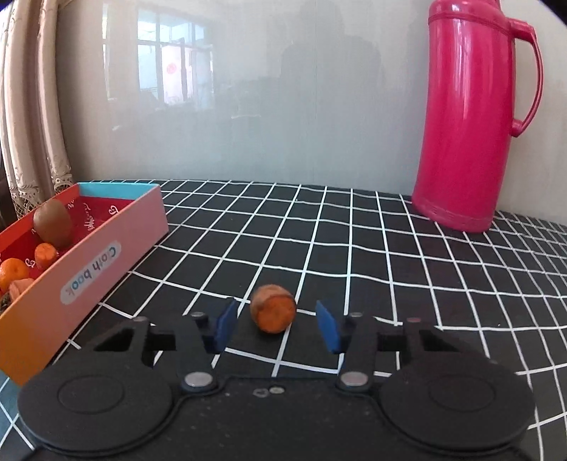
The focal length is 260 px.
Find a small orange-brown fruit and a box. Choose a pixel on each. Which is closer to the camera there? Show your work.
Small orange-brown fruit: pixel (272, 304), depth ≈ 16.0 cm
Box: pixel (119, 220), depth ≈ 20.2 cm
Compare the depths: 16.0 < 20.2
Closer: small orange-brown fruit
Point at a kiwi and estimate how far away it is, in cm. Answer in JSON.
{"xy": [52, 218], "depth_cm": 22.2}
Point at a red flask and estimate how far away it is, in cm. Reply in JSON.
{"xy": [471, 123], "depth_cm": 22.6}
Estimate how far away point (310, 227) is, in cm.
29.0
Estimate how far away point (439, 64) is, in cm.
22.4
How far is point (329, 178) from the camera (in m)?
0.419
